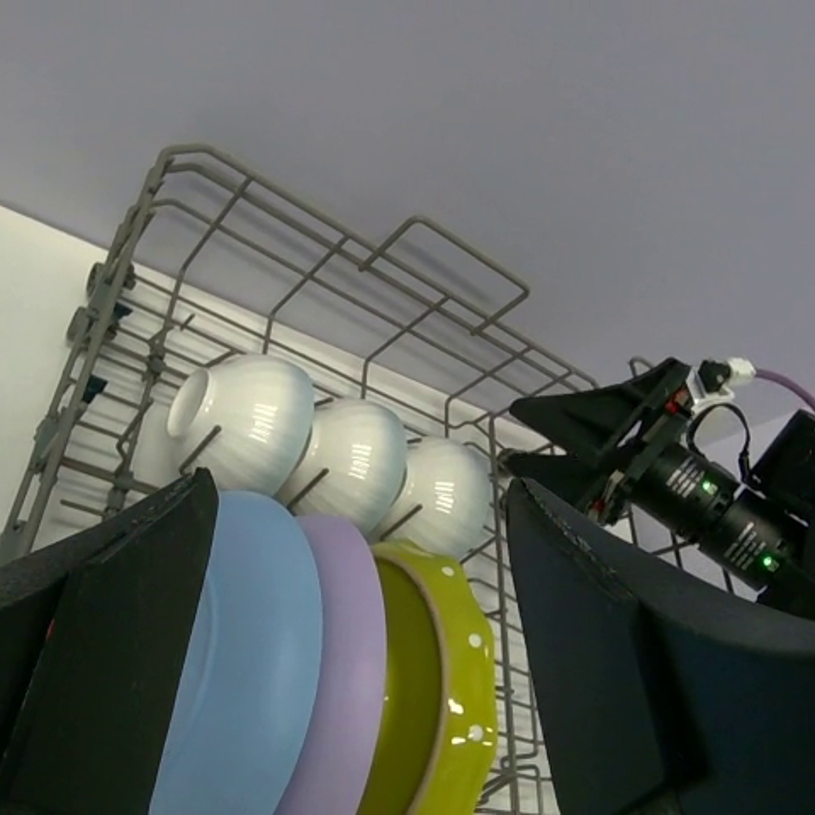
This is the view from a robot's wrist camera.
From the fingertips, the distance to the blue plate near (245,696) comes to 6.3 inches.
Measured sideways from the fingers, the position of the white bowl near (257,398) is 3.1 inches to the left.
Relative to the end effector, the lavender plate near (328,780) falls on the left.
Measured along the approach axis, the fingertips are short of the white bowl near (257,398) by 7.9 inches.
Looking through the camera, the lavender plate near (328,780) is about 10.4 inches away.
